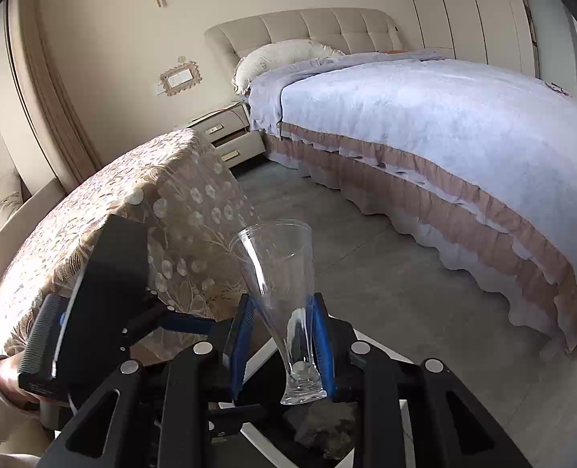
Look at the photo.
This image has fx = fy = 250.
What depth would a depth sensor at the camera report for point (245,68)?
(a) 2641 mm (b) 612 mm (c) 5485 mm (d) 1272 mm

d

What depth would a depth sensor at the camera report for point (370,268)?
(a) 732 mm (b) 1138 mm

a

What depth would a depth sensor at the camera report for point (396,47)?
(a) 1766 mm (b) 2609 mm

a

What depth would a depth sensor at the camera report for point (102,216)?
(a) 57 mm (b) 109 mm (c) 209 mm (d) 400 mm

c

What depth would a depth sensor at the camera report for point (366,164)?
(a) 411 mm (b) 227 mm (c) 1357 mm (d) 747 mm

d

